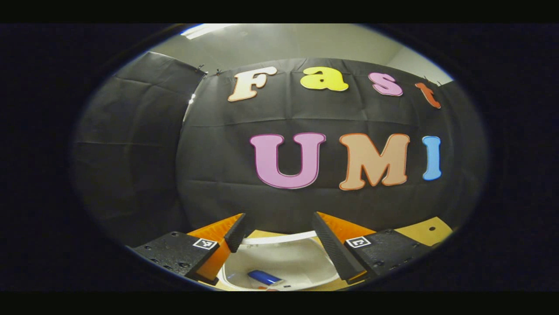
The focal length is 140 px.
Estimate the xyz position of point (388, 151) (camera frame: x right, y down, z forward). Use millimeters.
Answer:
(473, -36, 463)

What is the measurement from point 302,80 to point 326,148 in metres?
0.44

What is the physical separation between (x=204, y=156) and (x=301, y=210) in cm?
58.1

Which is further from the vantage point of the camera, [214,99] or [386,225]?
[214,99]

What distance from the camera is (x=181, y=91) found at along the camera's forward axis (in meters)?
0.59

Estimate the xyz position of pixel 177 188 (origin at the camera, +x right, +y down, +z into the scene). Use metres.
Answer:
(-0.619, 0.202, 0.648)

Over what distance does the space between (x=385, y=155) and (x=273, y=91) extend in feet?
2.12

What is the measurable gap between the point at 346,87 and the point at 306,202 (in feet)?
2.21

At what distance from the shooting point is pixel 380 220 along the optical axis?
1.577ft

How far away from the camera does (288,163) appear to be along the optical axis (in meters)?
0.58

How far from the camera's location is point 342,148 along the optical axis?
0.52 m

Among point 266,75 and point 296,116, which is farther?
point 266,75

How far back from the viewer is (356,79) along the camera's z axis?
0.55 metres

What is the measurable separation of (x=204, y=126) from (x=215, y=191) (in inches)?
16.16

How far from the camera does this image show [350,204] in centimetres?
52.6

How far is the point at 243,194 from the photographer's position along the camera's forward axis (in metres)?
0.63

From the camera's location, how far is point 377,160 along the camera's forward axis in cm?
47.7

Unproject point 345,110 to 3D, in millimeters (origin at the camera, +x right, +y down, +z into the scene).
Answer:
(297, -244, 533)

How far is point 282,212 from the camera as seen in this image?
608 mm

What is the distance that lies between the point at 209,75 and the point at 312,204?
4.138ft
